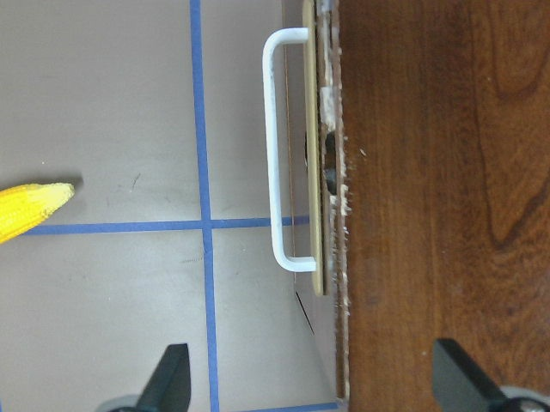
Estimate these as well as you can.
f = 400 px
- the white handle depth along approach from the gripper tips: 0.119 m
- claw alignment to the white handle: left by 0.007 m, up by 0.157 m
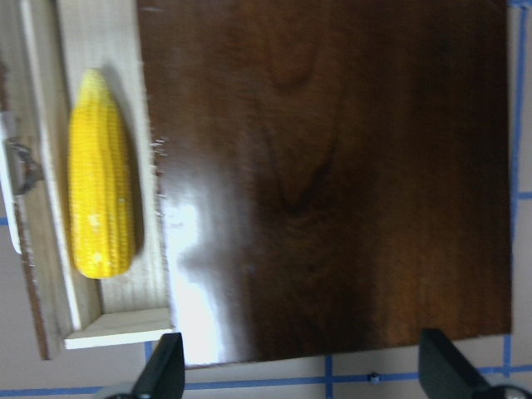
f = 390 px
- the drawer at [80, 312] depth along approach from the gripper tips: 0.228 m
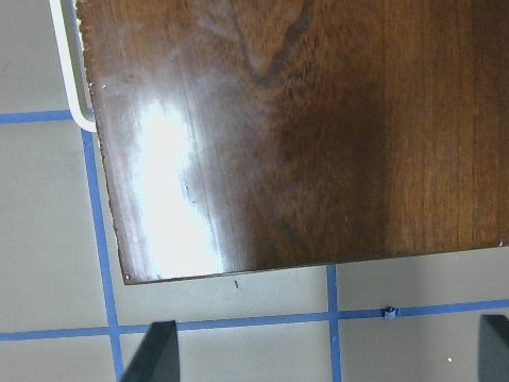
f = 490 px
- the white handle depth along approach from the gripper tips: 0.186 m
